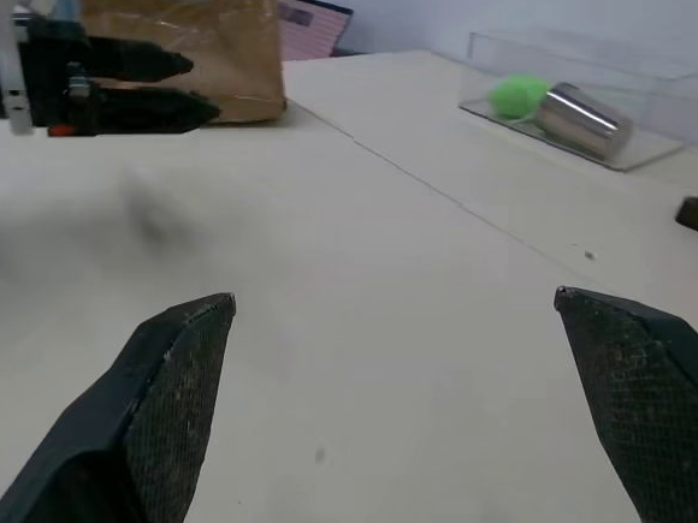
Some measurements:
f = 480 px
Out of the spot at pixel (x=170, y=475) and the bag at (x=199, y=36), which is closer in? Reply in plain English.
Answer:
The spot at pixel (x=170, y=475) is closest.
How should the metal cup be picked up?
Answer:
Grip its sides gently so it doesn't roll.
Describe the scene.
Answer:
A pale tabletop with a thin seam or crack across it is seen between two dark, textured gripper fingers. A clear tray at the back right holds a bright green object and a silvery metal cup lying on its side. At the upper left, another black gripper reaches in near a brown paper item.
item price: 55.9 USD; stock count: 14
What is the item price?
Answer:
The item price is 55.9 USD.
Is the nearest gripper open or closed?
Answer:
The nearest gripper is open, with its two fingers wide apart.
